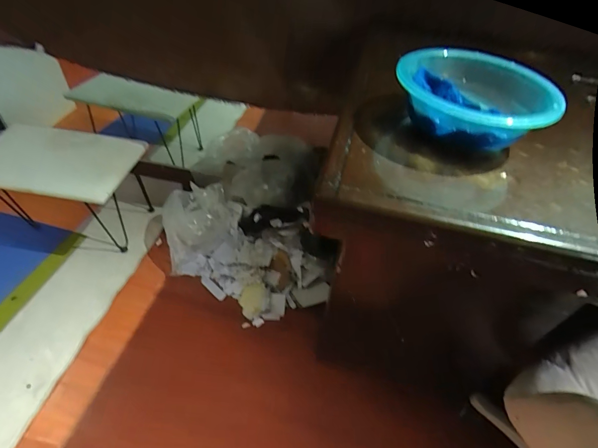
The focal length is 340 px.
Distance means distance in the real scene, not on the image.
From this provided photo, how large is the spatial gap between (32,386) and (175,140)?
1.210 metres

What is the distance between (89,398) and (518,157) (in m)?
1.096

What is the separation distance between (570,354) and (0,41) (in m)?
1.783

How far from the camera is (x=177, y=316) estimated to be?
42.64 inches

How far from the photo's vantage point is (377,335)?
97.9 cm

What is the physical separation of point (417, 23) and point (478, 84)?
256 mm

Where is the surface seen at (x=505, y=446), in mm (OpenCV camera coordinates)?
(502, 540, 832)

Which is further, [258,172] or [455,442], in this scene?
[258,172]

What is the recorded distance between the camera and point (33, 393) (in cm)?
90.3

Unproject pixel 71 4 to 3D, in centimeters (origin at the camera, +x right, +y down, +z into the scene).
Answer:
(-66.6, -64.4, 100.3)

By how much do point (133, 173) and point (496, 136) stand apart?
4.515 feet

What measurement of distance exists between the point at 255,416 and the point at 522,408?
25.12 inches

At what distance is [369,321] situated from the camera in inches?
39.10

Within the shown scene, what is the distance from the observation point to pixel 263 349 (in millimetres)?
1023

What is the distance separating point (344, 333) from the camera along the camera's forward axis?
1006mm

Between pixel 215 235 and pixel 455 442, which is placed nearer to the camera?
pixel 455 442

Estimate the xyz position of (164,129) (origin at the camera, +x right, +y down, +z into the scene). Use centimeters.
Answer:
(-67.1, -47.1, 171.0)

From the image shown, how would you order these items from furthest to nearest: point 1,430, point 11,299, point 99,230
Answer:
1. point 99,230
2. point 11,299
3. point 1,430

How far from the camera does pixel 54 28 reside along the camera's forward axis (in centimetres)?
109.3

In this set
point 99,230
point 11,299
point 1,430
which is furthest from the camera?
point 99,230

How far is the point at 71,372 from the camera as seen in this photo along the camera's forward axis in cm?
95.4

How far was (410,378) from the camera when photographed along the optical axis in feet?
3.061

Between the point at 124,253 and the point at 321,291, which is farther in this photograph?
the point at 124,253
